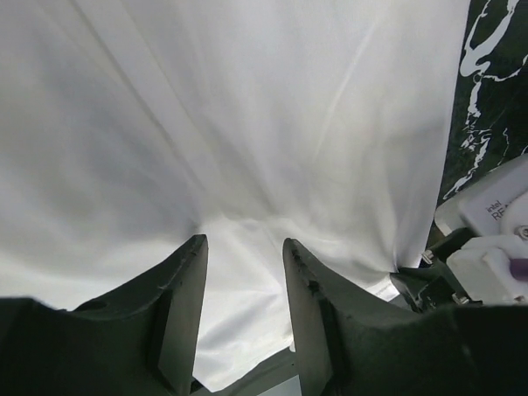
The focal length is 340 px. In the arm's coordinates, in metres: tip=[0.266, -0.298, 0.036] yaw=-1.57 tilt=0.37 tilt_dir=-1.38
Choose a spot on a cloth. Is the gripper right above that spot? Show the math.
Cloth: at (144, 117)
Going straight down, the gripper lands at: (232, 215)
Error right in the image: about -0.029 m
Error up in the image: about 0.060 m
Image right, in the arm's axes = (cos(yaw), sin(yaw)) = (cos(-1.57), sin(-1.57)) = (0.001, -1.000)
Image up, in the arm's axes = (-sin(yaw), cos(yaw)) = (1.000, 0.001)
Move = error right * image right + error up * image up = -0.029 * (0.001, -1.000) + 0.060 * (1.000, 0.001) = (0.060, 0.029) m
Target = tip + move = (0.266, -0.298) + (0.060, 0.029) = (0.326, -0.269) m
Length of the move = sqrt(0.060^2 + 0.029^2) = 0.067 m
Lined up (within 0.02 m)? 0.067 >= 0.02, so no
